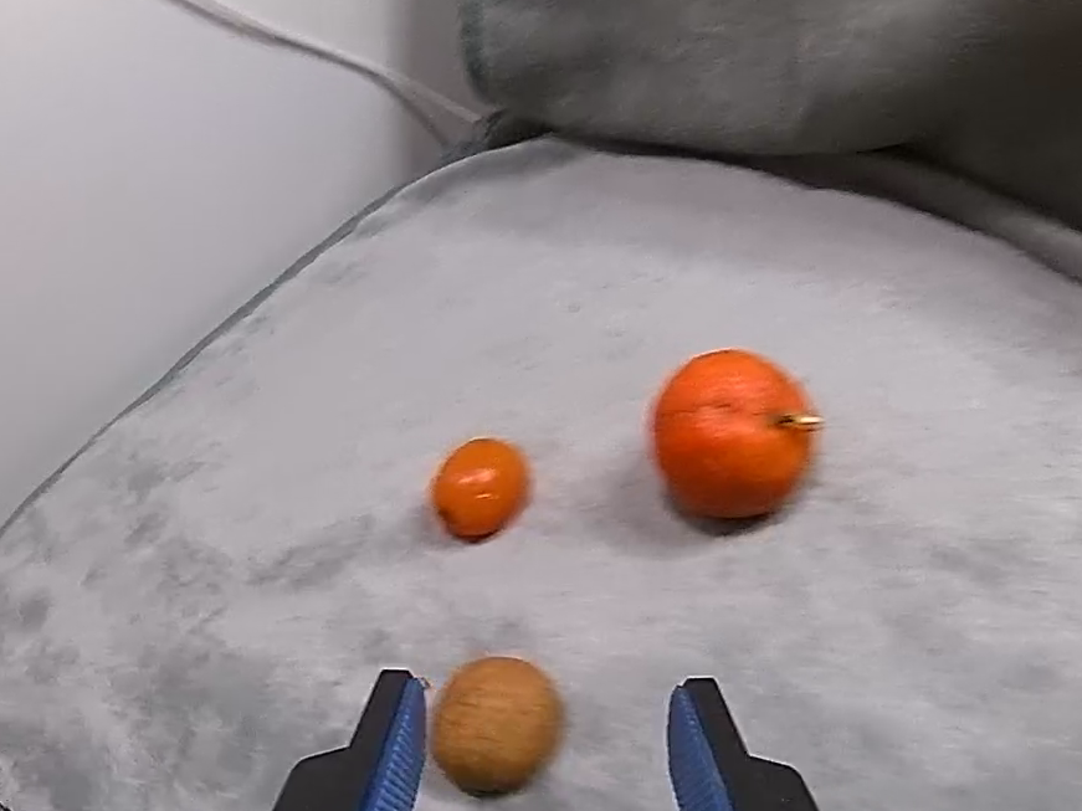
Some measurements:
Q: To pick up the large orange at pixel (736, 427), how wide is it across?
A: 3.8 cm.
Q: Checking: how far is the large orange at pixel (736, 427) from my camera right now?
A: 17.0 cm.
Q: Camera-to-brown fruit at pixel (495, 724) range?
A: 15.2 cm.
